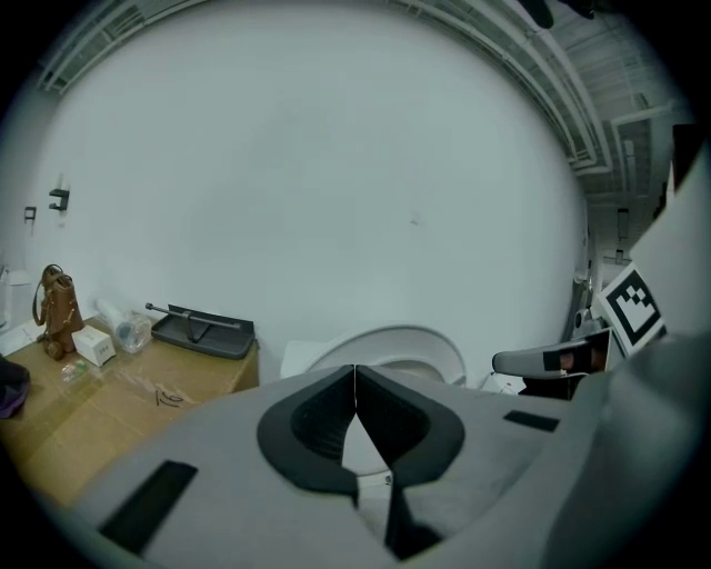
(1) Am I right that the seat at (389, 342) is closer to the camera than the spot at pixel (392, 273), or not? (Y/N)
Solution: Y
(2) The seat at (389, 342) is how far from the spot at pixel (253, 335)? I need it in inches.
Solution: 14.1 in
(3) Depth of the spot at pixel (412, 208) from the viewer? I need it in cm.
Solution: 44.1 cm
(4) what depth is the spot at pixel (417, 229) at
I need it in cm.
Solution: 45.3 cm
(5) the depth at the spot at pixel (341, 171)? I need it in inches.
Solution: 15.1 in
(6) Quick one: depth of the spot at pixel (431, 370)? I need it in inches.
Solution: 10.4 in
